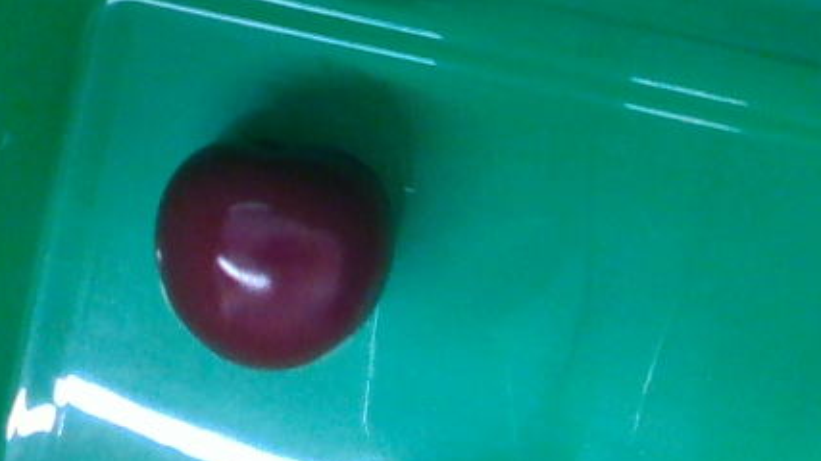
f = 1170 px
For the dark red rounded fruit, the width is 2.0 inches.
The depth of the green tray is 11.3 inches.
